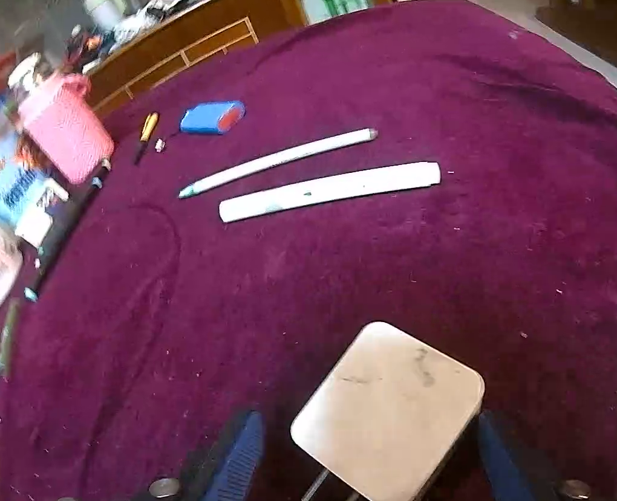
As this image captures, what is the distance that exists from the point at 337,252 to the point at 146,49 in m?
1.068

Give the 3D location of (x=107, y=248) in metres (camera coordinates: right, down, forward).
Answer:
(-0.168, -0.008, 0.278)

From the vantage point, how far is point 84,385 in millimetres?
192

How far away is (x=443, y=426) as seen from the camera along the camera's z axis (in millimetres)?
91

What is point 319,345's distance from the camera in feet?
0.496

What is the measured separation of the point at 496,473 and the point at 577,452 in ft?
0.144

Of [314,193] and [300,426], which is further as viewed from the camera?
[314,193]

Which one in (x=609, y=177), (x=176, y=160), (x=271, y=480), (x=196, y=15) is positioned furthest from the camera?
(x=196, y=15)

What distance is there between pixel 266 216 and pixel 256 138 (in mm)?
100

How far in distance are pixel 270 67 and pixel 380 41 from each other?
128 mm

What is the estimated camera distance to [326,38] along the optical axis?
41.1 centimetres

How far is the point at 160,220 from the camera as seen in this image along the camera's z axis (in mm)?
265

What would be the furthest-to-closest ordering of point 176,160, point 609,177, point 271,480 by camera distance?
point 176,160, point 609,177, point 271,480

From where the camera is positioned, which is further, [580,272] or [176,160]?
[176,160]

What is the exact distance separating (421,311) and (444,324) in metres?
0.011

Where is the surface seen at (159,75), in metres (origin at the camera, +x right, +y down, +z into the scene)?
(-0.458, -0.537, 0.973)

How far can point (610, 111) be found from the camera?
0.556 feet

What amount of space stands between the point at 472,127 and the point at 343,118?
9.4 centimetres

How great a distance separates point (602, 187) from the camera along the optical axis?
5.85 inches

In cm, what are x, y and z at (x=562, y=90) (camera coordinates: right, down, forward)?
(17.0, -12.3, 20.1)

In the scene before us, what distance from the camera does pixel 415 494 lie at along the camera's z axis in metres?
0.082

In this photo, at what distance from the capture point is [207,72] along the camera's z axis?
1.573 ft

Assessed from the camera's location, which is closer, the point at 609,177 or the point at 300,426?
the point at 300,426
